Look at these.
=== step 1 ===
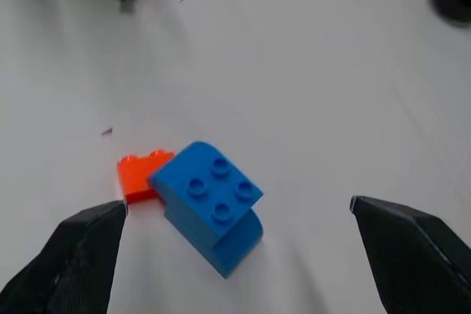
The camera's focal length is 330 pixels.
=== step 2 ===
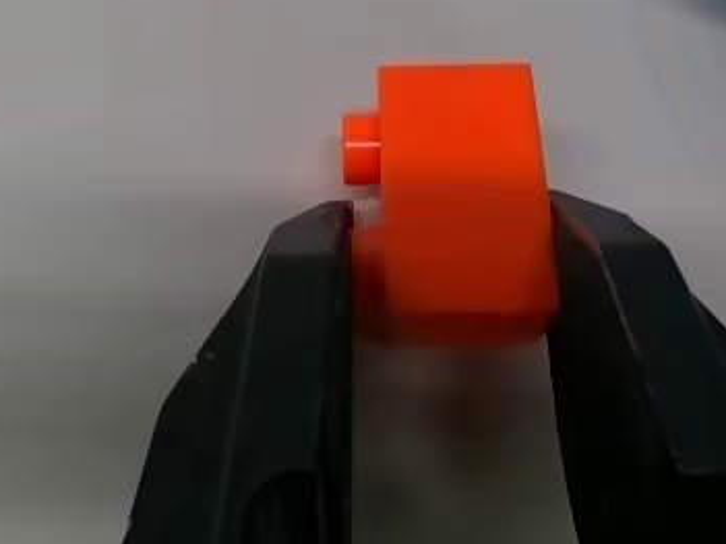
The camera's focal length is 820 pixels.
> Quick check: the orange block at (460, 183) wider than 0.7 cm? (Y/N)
Y
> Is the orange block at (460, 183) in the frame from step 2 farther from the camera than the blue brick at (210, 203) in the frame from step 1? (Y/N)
N
